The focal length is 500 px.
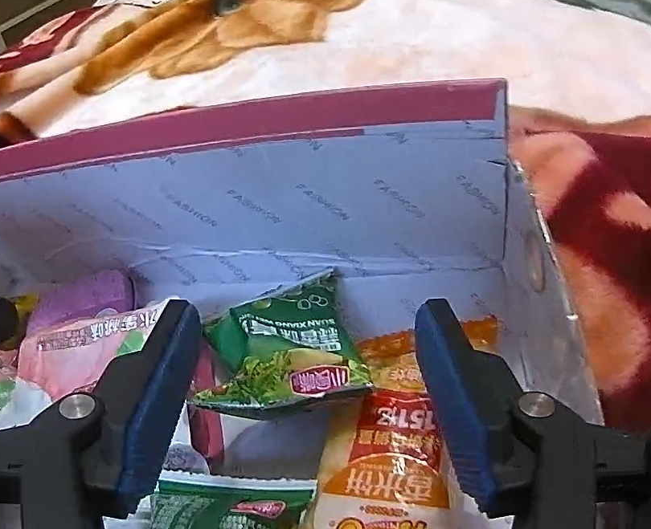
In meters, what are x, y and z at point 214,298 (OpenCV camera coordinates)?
(-0.048, 0.016, 0.214)

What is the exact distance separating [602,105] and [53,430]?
1.060ft

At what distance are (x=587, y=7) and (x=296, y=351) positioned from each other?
0.41 meters

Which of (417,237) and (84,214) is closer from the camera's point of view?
(417,237)

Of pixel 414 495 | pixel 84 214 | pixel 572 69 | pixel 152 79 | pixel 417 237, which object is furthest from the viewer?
pixel 152 79

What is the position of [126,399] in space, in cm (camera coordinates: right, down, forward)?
(-3.5, 2.5, 8.1)

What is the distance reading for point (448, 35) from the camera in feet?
1.20

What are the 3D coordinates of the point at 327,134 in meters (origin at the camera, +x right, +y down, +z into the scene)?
(0.001, -0.039, 0.145)

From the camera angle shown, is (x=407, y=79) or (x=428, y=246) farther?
(x=407, y=79)

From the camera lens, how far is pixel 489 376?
0.09 metres

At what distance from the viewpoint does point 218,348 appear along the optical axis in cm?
16.5

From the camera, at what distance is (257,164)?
160mm

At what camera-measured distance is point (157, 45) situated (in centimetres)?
49.9

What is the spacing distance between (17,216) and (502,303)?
220 millimetres

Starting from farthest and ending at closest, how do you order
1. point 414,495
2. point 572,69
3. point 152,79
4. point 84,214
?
point 152,79 > point 572,69 > point 84,214 > point 414,495

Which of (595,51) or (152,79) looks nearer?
(595,51)

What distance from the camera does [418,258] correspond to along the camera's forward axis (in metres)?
0.19

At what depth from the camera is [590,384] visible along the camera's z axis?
0.10 m

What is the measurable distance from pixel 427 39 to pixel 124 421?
1.242 ft

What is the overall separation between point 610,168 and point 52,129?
46.2 centimetres

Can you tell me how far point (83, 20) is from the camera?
0.59 meters

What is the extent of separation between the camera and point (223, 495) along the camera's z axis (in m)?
0.13

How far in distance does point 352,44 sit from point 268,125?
11.27 inches
